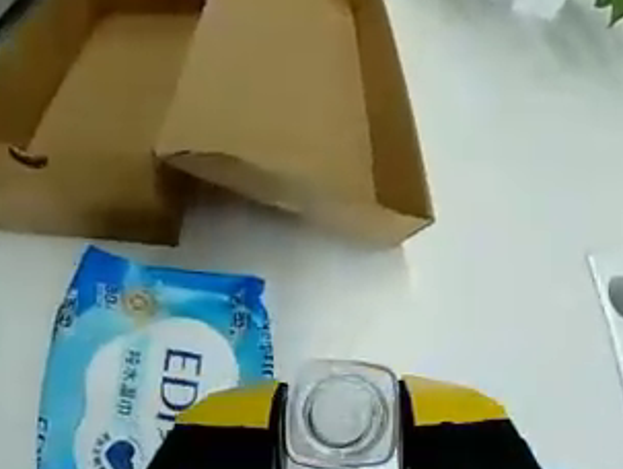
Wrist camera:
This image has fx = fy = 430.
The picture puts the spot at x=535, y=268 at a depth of 28 cm.
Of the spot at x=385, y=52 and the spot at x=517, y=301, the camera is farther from the spot at x=385, y=52.
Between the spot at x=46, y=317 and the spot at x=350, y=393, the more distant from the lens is the spot at x=46, y=317.
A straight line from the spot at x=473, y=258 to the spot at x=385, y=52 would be 19 cm long.
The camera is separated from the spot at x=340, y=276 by 27 cm.
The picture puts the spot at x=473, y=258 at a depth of 29 cm.
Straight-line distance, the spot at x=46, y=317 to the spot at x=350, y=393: 22 cm.
